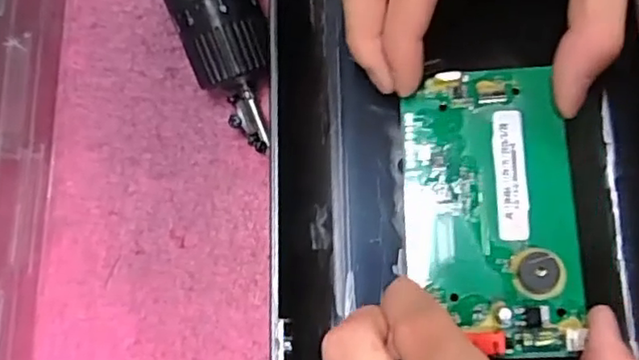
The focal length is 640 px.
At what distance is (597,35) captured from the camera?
21.9 centimetres

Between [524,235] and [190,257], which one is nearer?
[524,235]

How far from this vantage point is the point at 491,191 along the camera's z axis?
0.23m

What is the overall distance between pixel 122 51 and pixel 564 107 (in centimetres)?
18.1

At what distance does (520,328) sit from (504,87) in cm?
9.0

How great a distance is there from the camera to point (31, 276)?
0.819 ft

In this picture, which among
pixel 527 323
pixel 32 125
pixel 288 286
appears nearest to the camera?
pixel 527 323

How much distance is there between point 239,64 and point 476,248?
111mm

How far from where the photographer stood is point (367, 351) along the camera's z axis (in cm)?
17.5

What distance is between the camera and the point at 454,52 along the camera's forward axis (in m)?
0.28

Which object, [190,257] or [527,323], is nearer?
[527,323]

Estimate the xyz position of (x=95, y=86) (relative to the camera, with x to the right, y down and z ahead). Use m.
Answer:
(-0.092, -0.038, 0.271)

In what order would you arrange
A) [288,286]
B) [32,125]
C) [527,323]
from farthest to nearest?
[32,125], [288,286], [527,323]

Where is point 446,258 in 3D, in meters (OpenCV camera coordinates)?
(0.046, 0.028, 0.226)

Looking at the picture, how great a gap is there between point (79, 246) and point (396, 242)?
122 mm

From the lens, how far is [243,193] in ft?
0.83

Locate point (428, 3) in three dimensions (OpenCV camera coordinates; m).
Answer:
(0.038, -0.061, 0.219)

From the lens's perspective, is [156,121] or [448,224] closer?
[448,224]

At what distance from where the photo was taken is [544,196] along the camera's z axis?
0.23 meters

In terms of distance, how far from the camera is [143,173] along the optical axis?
0.26 meters

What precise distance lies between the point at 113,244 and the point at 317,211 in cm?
8.0

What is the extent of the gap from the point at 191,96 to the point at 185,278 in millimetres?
75

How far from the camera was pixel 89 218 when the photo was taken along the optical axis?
0.839 ft
